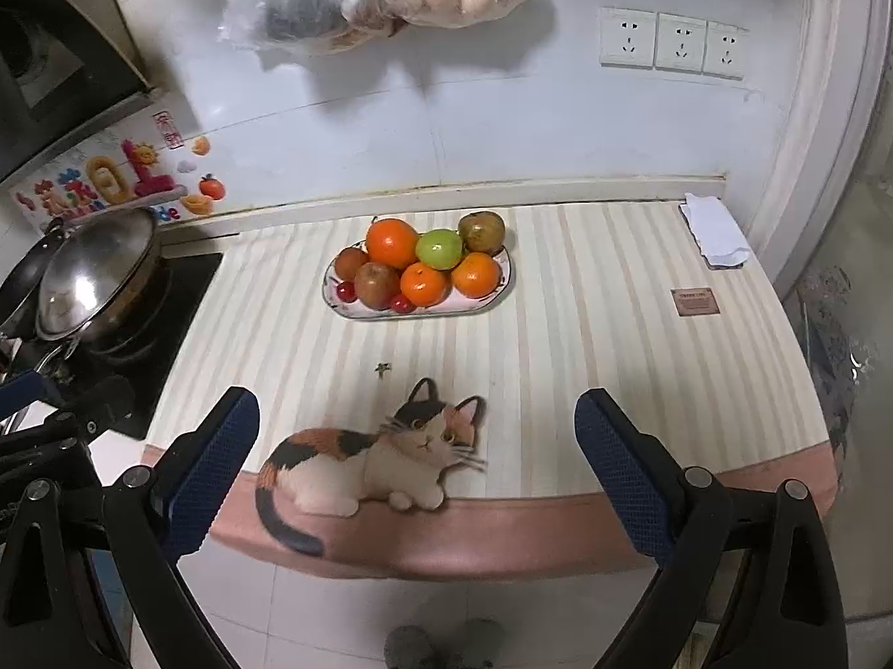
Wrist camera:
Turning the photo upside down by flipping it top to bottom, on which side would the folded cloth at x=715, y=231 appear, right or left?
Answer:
right
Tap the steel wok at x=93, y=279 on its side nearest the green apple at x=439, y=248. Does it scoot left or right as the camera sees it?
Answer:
left
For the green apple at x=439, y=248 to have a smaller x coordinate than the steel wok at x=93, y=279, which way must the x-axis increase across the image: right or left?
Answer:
left
